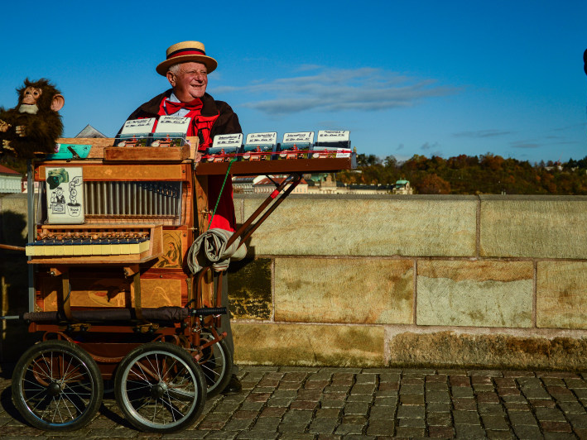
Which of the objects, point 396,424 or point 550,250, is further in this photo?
point 550,250

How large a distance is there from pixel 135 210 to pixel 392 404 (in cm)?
220

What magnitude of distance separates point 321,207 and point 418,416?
1942 millimetres

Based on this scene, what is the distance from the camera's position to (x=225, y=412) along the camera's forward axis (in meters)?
4.34

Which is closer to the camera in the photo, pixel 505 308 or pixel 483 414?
pixel 483 414

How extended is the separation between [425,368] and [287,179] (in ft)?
7.03

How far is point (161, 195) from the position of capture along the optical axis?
418 cm

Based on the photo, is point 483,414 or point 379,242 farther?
point 379,242

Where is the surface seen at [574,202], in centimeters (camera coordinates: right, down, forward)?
(227, -14, 509)

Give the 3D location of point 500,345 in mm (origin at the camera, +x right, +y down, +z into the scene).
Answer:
(1697, 1028, 5194)

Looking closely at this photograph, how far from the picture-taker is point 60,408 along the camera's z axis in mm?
4431

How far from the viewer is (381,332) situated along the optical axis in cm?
532

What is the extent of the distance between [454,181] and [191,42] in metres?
20.2

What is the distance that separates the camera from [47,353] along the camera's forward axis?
428 cm

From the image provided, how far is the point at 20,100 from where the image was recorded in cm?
434

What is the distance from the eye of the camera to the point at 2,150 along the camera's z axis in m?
4.24

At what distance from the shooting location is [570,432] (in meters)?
3.85

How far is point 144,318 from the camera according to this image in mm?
4096

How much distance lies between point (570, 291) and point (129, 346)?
135 inches

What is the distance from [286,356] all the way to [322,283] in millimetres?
710

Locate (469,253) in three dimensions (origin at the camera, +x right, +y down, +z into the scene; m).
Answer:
(1.45, 0.28, 5.21)
